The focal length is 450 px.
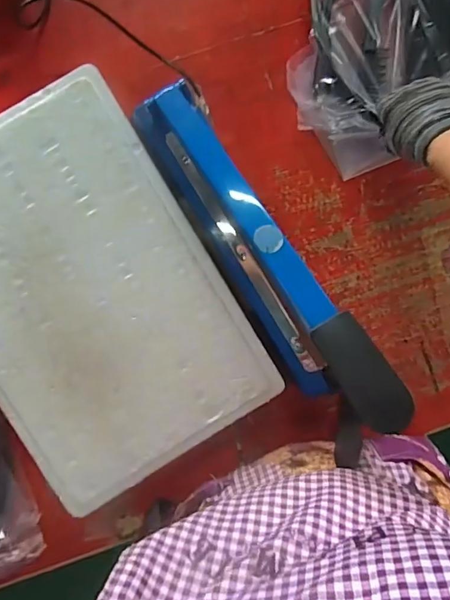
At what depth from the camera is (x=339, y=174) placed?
56.5cm

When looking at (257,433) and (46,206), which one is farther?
(257,433)

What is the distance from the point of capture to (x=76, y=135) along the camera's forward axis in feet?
1.49

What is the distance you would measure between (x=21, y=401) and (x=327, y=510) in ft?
1.07

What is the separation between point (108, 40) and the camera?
1.576 feet

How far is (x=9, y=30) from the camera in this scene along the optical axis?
0.47m

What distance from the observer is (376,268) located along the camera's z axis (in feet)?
1.96

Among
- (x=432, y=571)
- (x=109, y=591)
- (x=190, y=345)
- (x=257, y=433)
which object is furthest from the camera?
(x=257, y=433)

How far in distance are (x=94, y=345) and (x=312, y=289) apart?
25.1cm

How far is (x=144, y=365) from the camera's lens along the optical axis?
508mm

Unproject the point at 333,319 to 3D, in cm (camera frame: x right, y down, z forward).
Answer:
(8.5, 1.3, 36.9)

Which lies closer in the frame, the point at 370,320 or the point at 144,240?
the point at 144,240

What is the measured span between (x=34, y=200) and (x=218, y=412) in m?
0.31

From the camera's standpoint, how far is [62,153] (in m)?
0.46

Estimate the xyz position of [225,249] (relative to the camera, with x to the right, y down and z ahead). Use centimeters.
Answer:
(0.0, -5.9, 49.6)

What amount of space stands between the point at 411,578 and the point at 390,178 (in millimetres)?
451

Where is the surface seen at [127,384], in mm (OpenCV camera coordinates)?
(-111, 91, 508)

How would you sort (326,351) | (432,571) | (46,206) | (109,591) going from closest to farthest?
(432,571), (109,591), (326,351), (46,206)

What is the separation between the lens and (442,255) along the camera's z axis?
1.998 feet

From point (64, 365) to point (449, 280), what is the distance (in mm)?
495

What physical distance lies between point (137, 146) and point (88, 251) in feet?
0.42

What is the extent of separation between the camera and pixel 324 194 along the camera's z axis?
1.871ft

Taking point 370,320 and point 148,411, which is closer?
point 148,411
